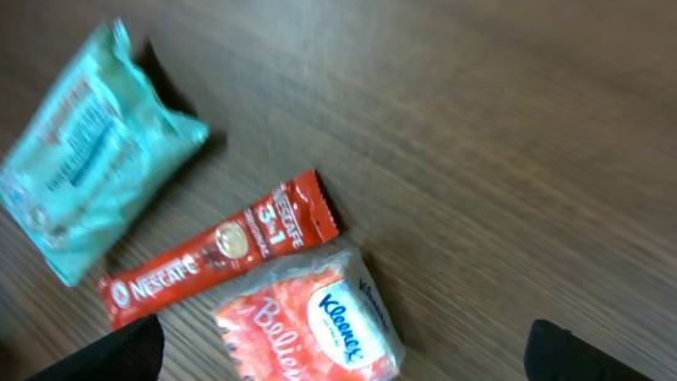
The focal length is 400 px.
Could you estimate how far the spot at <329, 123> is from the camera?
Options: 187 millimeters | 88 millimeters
187 millimeters
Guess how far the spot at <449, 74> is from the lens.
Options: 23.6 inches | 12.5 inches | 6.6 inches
6.6 inches
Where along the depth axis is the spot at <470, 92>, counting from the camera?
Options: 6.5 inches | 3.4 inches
6.5 inches
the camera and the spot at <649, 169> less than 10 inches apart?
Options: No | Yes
Yes
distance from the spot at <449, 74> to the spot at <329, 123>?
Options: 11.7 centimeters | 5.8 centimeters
5.8 centimeters
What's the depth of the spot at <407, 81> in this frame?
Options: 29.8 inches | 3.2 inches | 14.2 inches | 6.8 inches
6.8 inches
